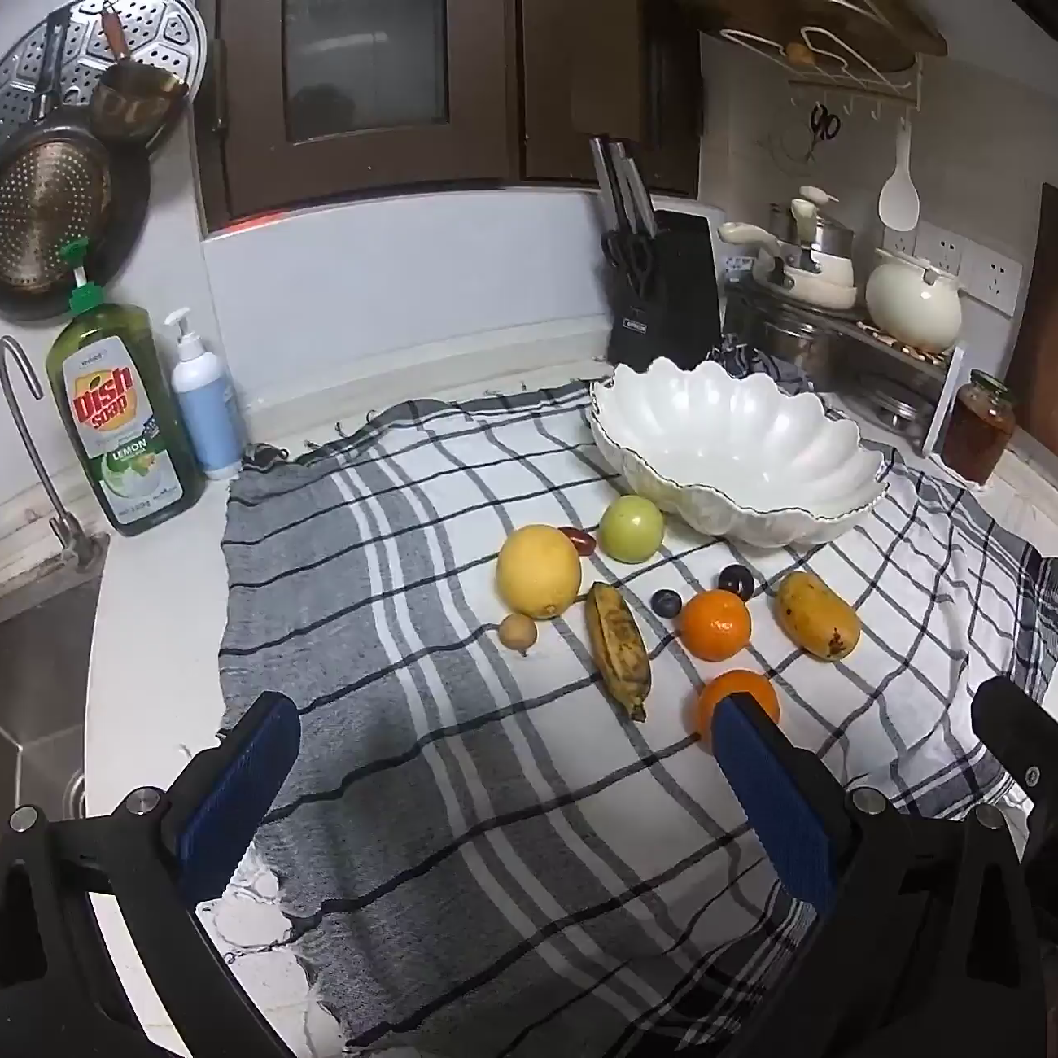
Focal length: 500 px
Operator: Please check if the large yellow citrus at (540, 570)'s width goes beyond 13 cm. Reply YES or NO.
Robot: NO
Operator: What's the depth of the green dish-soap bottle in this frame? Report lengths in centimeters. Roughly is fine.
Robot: Depth: 33 cm.
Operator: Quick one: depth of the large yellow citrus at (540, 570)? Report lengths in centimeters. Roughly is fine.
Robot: Estimated at 30 cm.
